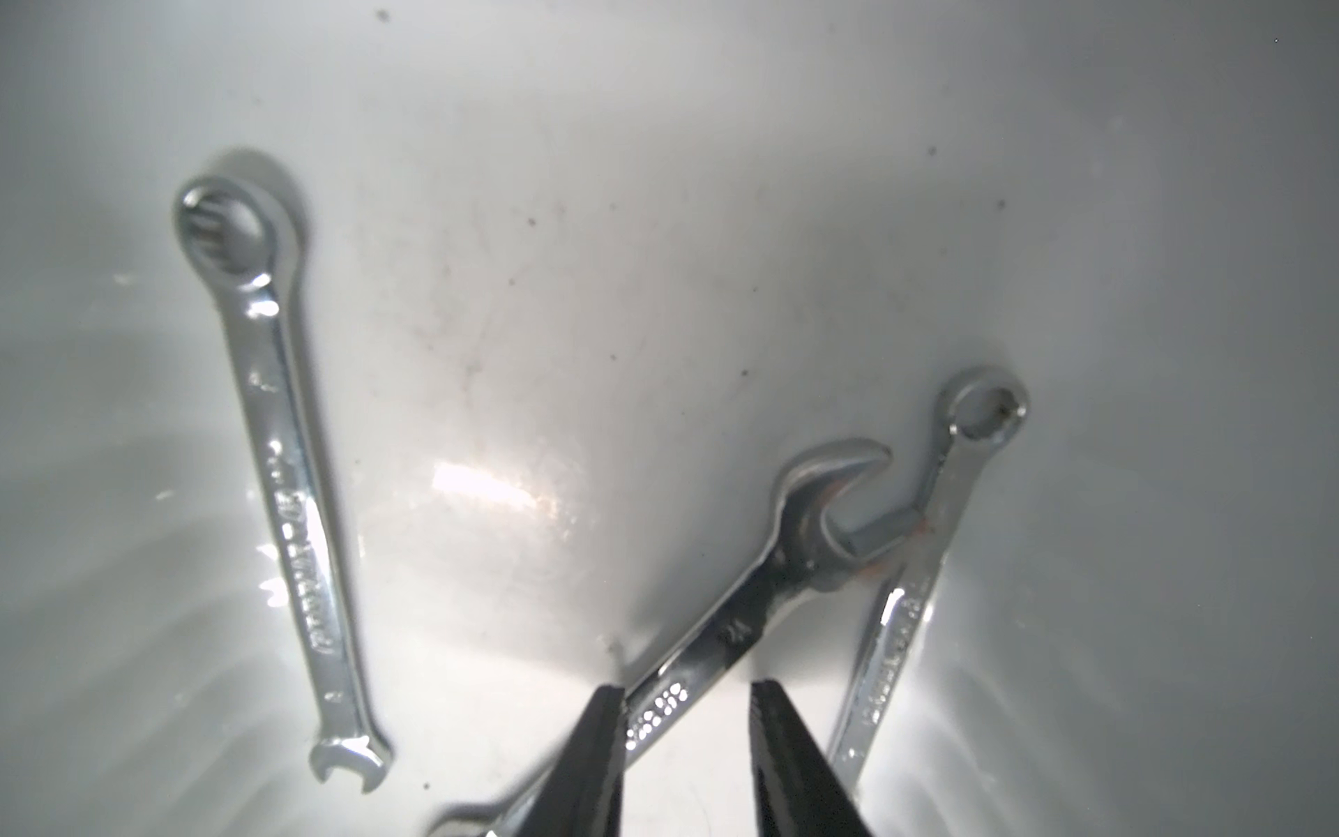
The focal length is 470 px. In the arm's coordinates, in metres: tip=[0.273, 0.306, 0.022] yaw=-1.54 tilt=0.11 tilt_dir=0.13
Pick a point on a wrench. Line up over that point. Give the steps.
Wrench: pixel (739, 616)
Where the gripper would land: (677, 677)
Error right in the picture ≈ 0.012 m
Error up in the picture ≈ 0.015 m
Picture right, in the arm's axes = (cos(yaw), sin(yaw)) = (cos(-1.54), sin(-1.54)) = (0.031, -1.000)
Picture up, in the arm's axes = (-sin(yaw), cos(yaw)) = (1.000, 0.031)
Move = error right · picture right + error up · picture up = 0.012 · (0.031, -1.000) + 0.015 · (1.000, 0.031) = (0.015, -0.012) m
New position = tip + move = (0.273, 0.306) + (0.015, -0.012) = (0.288, 0.294) m
Distance to move = √(0.015² + (-0.012)²) = 0.019 m
Lined up to begin with (within 0.02 m)? 0.019 < 0.02, so yes
